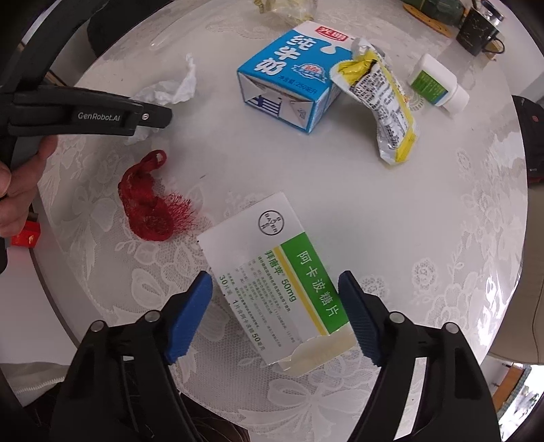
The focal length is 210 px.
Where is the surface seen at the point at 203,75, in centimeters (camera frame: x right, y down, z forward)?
(-7.2, -15.1, 17.0)

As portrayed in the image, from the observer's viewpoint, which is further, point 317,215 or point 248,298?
point 317,215

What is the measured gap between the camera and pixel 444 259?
133mm

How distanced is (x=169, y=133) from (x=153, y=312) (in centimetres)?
15.3

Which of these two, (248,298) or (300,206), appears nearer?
(248,298)

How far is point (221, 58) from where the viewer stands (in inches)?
6.84

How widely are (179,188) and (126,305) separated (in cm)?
11.3

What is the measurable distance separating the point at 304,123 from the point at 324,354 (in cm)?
17.0

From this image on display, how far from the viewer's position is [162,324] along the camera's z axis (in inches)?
2.63

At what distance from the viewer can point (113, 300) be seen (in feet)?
0.459

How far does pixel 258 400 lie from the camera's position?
0.123 metres

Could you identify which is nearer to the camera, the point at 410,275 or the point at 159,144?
the point at 410,275

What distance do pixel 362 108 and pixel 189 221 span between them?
0.175 meters

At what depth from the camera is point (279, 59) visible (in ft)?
0.394

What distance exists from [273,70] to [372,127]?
0.096m

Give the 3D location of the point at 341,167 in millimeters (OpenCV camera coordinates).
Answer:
(52, -40, 148)

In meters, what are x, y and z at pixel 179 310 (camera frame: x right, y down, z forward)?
(-0.038, 0.037, 0.075)

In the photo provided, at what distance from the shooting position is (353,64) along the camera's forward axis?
0.348 feet

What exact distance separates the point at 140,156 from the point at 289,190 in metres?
0.139

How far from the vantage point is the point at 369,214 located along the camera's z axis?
14.2 centimetres

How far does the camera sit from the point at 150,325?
63 mm
